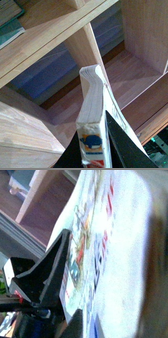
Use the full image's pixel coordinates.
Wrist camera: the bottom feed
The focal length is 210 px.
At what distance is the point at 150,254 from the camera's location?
7.7 centimetres

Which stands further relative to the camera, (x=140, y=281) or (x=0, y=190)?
(x=0, y=190)

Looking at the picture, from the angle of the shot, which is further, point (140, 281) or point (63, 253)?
point (63, 253)

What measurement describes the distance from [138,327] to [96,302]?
0.110ft

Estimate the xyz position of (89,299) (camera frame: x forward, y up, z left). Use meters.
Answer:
(0.116, -0.026, -0.003)

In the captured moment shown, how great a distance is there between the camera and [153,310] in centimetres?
7.3

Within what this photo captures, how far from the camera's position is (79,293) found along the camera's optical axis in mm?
141

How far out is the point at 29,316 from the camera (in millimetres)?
231

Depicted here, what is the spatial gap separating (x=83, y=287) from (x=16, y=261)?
0.157 metres

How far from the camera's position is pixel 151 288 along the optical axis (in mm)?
74

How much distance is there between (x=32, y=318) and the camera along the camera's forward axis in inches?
9.06

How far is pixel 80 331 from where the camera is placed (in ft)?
0.255

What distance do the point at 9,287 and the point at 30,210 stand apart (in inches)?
24.25

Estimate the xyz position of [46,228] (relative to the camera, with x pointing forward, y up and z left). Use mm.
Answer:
(871, 102, 155)

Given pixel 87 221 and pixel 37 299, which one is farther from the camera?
pixel 37 299

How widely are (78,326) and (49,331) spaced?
172 mm

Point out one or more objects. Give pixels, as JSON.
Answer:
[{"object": "illustrated cover", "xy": [122, 246]}]

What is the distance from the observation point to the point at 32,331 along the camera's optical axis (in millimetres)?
233
